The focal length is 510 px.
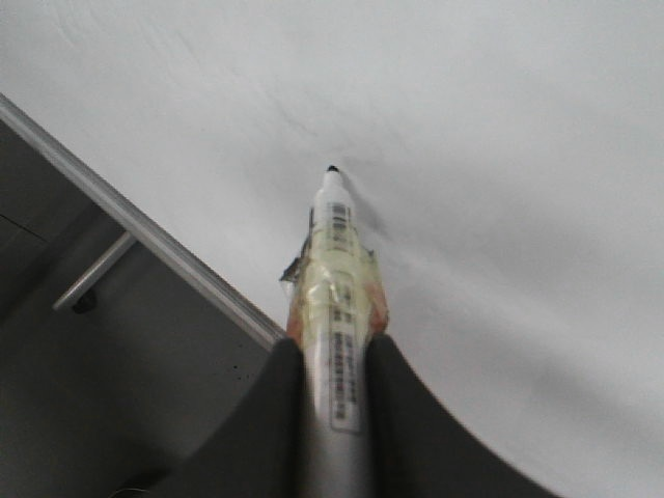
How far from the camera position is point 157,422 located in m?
1.10

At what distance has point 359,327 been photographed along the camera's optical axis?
0.11 m

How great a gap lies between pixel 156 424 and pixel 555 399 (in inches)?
43.05

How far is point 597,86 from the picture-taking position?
4.74 inches

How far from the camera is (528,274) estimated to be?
6.18 inches

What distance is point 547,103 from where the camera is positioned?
0.423ft

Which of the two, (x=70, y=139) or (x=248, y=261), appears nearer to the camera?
(x=248, y=261)

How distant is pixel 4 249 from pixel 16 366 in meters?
0.30

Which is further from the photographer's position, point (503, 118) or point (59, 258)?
point (59, 258)

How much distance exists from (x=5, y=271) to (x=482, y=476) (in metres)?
1.26

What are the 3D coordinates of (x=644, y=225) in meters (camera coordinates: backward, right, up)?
(-0.128, 0.077, 0.003)

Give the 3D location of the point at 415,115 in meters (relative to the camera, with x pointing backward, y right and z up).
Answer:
(-0.156, 0.024, 0.037)

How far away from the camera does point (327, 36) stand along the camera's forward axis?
165 millimetres

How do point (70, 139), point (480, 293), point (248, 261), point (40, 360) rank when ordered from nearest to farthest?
point (480, 293) → point (248, 261) → point (70, 139) → point (40, 360)

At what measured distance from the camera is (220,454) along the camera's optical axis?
7.1 centimetres

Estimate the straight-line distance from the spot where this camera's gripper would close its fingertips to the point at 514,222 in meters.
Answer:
0.07

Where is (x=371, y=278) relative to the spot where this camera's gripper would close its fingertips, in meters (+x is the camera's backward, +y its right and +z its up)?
(-0.013, 0.008, 0.021)

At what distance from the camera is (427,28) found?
5.50 inches

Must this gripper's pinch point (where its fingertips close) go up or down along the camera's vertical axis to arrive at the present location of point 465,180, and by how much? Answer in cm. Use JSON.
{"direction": "up", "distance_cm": 5.0}

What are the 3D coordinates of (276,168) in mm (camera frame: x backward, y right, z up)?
(-207, -24, 28)

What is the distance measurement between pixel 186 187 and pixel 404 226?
0.12 metres

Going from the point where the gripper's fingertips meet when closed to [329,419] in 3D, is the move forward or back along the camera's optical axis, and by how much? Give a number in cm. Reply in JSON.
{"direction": "back", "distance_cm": 2.9}

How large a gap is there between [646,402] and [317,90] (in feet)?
0.47

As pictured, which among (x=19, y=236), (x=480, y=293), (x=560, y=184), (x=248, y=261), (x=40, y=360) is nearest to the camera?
(x=560, y=184)

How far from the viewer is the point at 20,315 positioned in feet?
3.95

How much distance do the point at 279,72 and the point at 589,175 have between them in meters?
0.11

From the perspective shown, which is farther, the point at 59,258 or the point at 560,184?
the point at 59,258
